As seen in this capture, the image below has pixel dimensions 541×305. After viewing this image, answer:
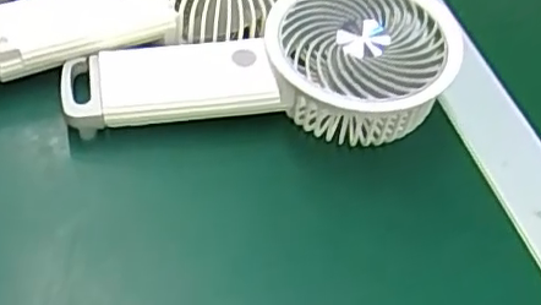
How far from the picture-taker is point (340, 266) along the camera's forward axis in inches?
12.00

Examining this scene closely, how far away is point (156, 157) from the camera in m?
0.33

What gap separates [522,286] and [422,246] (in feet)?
0.14

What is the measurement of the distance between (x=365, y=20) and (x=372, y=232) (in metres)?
0.10

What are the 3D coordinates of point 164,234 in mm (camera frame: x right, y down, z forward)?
(-46, 36, 304)

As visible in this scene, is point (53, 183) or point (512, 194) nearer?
point (53, 183)

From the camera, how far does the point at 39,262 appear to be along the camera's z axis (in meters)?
0.29

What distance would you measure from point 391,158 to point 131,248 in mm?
132

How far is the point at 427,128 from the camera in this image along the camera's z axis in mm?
352

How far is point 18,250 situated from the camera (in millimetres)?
291

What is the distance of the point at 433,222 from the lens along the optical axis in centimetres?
32.6

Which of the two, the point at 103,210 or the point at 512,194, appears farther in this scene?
the point at 512,194

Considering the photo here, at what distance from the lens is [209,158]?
0.33 m

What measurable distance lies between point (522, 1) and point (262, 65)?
1.15m

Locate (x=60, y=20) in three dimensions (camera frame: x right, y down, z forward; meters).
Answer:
(-0.106, -0.067, 0.353)

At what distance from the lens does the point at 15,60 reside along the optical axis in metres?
0.32

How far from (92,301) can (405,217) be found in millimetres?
144

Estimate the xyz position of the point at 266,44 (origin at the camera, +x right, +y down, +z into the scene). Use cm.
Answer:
(-0.2, -5.2, 34.2)

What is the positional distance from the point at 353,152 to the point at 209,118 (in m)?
0.07

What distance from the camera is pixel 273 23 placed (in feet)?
1.13

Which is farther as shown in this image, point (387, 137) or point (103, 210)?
point (387, 137)
